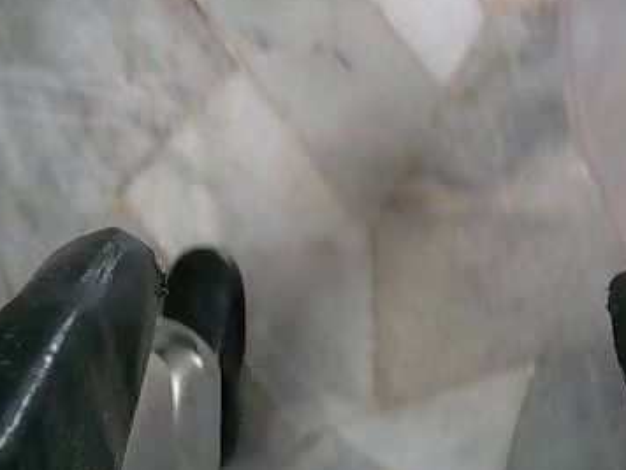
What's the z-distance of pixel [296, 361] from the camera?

approx. 25.0in

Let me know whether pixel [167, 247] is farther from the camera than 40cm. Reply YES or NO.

YES

